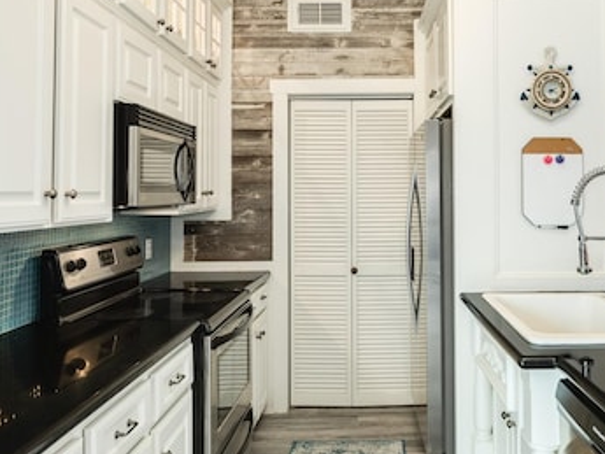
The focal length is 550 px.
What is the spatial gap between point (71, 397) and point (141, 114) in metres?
1.16

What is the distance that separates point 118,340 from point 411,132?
2.32 metres

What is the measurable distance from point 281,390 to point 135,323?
1.73 m

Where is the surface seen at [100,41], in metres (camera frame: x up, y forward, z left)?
(0.67, 2.02, 0.71)

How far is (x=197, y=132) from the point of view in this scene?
316 centimetres

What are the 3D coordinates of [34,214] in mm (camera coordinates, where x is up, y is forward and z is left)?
(43, 1699, 755)

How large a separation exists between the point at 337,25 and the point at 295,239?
145 centimetres

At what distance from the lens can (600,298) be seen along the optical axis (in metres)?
2.22

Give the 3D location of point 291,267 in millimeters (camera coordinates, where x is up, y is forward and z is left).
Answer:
(-258, 3720, 53)

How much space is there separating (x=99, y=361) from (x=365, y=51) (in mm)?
2597

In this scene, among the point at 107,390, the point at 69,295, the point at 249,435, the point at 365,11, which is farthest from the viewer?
the point at 365,11

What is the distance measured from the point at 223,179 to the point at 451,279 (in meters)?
1.71

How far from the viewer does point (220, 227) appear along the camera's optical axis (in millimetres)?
3717

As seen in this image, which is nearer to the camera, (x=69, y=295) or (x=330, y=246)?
(x=69, y=295)

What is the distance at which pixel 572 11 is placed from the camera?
2349 millimetres

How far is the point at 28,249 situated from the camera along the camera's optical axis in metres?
2.21

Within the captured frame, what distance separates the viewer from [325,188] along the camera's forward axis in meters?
3.67

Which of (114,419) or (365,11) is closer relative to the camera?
(114,419)

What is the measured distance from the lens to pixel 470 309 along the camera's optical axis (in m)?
2.30

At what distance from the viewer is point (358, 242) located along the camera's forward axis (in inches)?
145

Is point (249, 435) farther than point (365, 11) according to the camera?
No

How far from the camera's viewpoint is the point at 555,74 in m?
2.35

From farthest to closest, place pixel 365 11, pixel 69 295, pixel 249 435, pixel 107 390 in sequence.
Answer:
pixel 365 11, pixel 249 435, pixel 69 295, pixel 107 390
